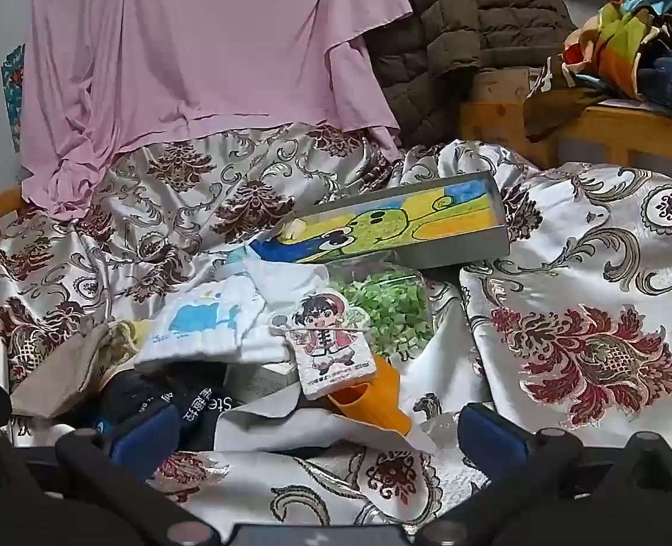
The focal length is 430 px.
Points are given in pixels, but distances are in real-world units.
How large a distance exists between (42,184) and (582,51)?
1.165 metres

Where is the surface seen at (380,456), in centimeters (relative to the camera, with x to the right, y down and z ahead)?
(2.7, 11.0, 24.7)

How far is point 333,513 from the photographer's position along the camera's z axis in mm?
211

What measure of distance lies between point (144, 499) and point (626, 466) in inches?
3.41

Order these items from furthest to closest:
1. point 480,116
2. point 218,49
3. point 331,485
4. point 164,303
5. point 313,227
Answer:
1. point 218,49
2. point 480,116
3. point 313,227
4. point 164,303
5. point 331,485

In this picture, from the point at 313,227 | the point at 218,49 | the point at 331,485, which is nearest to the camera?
the point at 331,485

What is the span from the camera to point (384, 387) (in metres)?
0.298

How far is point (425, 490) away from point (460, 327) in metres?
0.180

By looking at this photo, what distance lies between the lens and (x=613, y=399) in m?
0.257

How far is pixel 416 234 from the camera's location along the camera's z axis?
0.587m

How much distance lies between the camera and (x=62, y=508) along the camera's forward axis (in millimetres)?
50

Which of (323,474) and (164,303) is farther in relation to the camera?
(164,303)

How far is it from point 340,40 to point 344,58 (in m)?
0.052

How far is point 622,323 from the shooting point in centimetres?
34.1

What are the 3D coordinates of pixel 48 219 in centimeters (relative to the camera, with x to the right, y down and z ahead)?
(-61.1, -12.3, 78.2)

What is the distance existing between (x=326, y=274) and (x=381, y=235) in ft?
0.812

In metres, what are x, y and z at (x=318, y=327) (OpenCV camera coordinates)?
(-0.013, 0.041, 0.328)

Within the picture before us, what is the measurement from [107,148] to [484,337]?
1177mm

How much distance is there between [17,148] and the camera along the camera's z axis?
116.0cm

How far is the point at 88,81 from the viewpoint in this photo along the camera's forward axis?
1116mm

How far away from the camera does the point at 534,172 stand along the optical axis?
2.244ft

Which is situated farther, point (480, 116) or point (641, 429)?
point (480, 116)

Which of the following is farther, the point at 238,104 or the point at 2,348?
the point at 238,104
